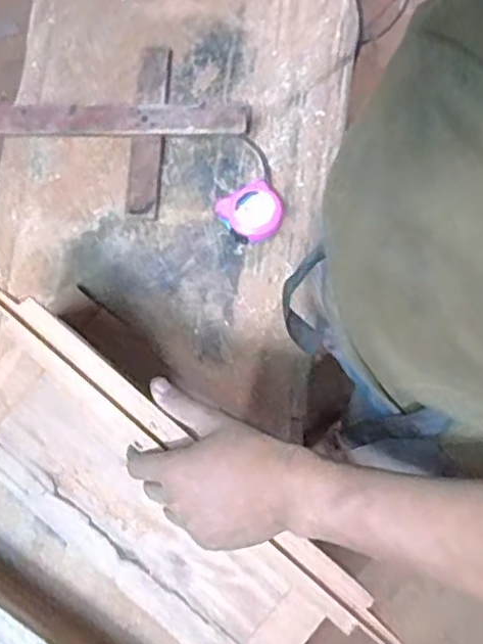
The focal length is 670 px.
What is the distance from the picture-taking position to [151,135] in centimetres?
80.7

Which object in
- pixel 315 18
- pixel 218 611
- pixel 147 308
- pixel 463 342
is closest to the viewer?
pixel 463 342

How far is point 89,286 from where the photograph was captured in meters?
0.801

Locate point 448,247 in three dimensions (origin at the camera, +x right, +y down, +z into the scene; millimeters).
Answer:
(98, -35, 330)

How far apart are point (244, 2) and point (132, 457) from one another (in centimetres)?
63.0

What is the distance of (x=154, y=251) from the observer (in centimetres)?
81.0

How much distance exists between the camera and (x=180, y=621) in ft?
2.278

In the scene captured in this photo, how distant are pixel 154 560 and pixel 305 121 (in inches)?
21.62

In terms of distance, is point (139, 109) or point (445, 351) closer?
point (445, 351)

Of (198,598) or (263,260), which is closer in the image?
(198,598)

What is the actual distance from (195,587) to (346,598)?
24.7 centimetres

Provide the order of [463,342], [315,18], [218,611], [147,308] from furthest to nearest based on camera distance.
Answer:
[315,18], [147,308], [218,611], [463,342]

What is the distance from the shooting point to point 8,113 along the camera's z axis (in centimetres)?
81.7

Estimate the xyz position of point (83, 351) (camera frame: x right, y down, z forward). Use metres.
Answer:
(-0.128, 0.024, 0.528)

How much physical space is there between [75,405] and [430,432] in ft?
1.304

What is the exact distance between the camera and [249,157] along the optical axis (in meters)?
0.830

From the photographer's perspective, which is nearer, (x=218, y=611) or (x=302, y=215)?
(x=218, y=611)

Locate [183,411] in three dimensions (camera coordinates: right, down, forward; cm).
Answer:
(-4.5, 6.9, 50.4)

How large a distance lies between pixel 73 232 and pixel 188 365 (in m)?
0.216

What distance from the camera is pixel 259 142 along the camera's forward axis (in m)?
0.835

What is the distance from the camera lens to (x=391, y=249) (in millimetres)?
364

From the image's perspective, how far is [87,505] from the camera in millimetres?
708

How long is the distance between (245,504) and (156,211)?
0.449 m
